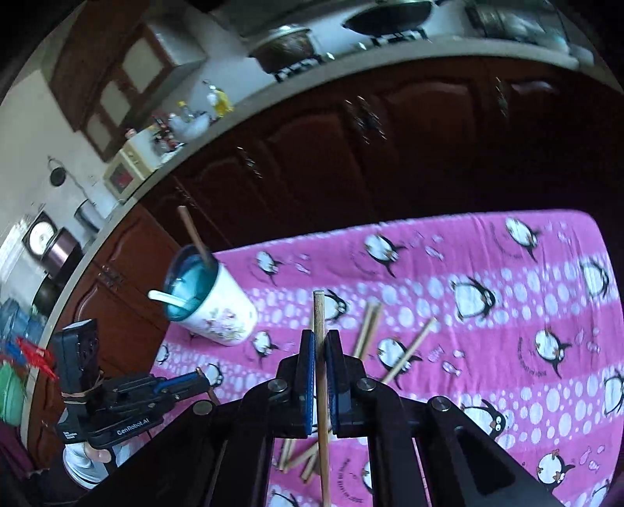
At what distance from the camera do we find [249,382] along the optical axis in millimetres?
314

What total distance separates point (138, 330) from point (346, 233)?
3.995 feet

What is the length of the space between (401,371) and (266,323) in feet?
0.721

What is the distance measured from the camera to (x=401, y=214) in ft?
2.640

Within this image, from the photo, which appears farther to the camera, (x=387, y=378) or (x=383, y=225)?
(x=383, y=225)

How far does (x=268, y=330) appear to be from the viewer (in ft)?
1.177

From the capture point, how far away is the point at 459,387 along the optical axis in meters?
0.195

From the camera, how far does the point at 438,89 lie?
426 mm

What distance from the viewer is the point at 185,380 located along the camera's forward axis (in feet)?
0.662

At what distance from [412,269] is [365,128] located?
20.34 inches

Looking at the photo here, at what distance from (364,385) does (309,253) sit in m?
0.294

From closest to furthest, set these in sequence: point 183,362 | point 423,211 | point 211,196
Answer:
point 183,362 < point 423,211 < point 211,196

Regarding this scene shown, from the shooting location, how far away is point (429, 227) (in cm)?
27.7

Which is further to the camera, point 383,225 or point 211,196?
point 211,196

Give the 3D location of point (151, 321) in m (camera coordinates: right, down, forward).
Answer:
(-0.881, 0.238, 1.075)

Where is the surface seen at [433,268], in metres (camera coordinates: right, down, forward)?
(0.145, -0.010, 0.270)

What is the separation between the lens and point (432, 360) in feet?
0.753
